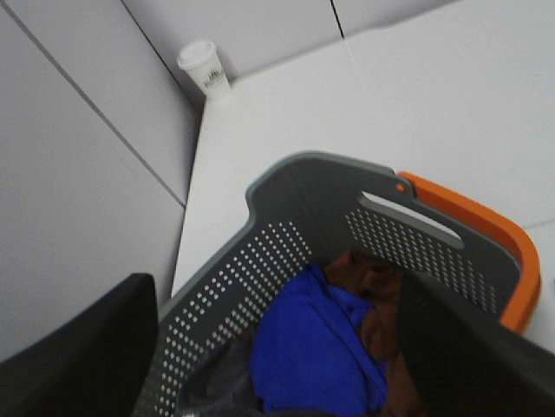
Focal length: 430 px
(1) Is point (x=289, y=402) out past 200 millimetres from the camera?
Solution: yes
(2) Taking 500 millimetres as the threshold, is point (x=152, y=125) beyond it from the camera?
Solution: yes
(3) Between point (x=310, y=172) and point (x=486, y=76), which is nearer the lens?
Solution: Looks like point (x=310, y=172).
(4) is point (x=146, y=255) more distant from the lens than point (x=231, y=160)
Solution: no
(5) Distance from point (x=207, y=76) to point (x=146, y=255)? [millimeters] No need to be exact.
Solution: roughly 464 millimetres
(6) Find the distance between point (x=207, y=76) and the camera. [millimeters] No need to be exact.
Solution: 937 millimetres.
